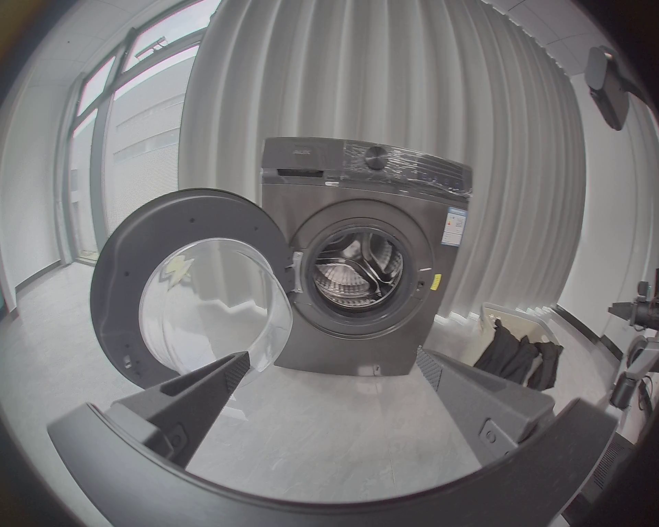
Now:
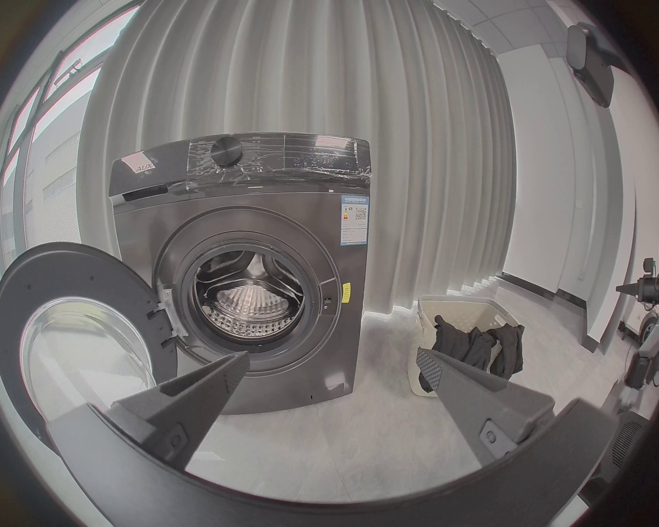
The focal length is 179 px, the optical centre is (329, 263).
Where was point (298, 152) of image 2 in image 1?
[425, 169]
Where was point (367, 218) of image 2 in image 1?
[463, 227]
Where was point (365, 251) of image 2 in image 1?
[456, 252]
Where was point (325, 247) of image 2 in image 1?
[430, 242]
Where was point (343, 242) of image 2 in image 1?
[443, 241]
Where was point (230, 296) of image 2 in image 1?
[324, 270]
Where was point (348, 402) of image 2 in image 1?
[403, 382]
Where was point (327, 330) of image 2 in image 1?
[412, 309]
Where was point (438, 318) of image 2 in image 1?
[497, 321]
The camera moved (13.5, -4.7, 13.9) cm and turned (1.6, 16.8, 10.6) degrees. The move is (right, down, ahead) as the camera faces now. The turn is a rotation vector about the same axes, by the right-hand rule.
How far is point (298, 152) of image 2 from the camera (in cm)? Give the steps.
Match in image 1: (425, 169)
Lens distortion: too large to triangulate
Depth by eye: about 30.6 cm
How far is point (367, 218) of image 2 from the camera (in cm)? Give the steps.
Match in image 1: (463, 227)
Lens distortion: too large to triangulate
Depth by eye: about 39.2 cm
